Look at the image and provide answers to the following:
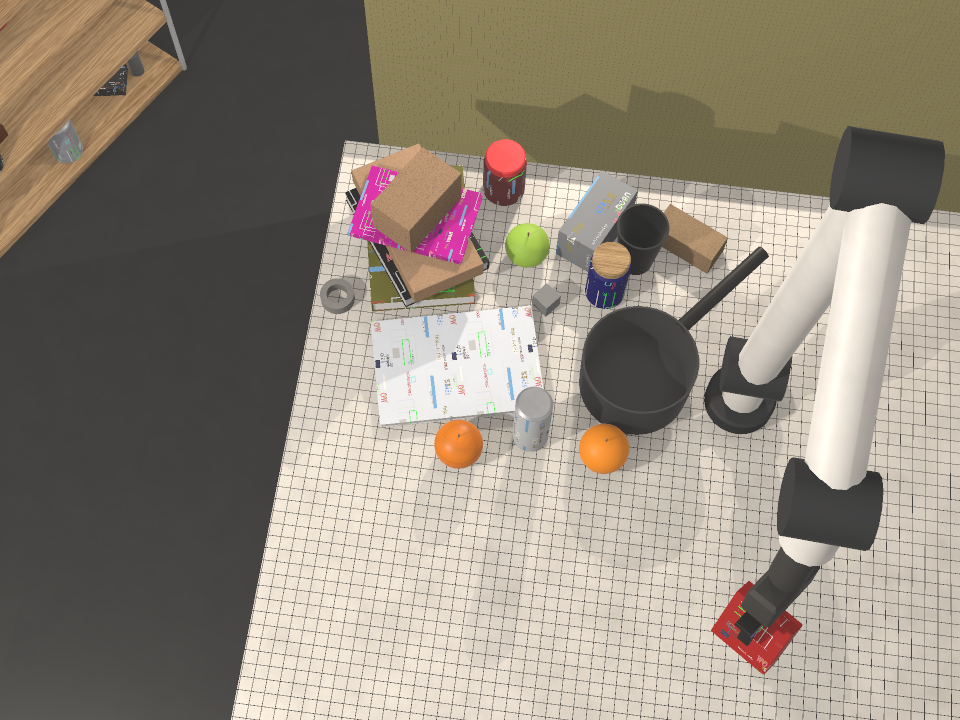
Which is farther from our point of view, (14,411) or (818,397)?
(14,411)

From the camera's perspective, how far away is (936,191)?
1251 millimetres

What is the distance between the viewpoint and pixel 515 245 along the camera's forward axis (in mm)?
2106

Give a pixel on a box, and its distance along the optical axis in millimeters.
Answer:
(763, 639), 1544 millimeters

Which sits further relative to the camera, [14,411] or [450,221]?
[14,411]

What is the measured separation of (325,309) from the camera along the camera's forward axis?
83.57 inches

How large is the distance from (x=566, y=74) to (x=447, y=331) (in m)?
0.615

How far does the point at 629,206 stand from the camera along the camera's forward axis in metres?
2.076

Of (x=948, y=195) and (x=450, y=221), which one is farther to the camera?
(x=948, y=195)

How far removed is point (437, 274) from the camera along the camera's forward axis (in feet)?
6.731

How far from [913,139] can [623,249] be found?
793 mm

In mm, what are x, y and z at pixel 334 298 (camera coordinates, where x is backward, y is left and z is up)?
(-2131, 225, 95)

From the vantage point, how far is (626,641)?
1927mm

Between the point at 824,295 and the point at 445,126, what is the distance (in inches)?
49.57

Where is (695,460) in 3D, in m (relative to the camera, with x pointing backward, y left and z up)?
(-2.033, -0.319, -0.149)

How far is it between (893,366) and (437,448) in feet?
2.329

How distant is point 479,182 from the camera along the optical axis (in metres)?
2.214

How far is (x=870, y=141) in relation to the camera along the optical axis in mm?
1259
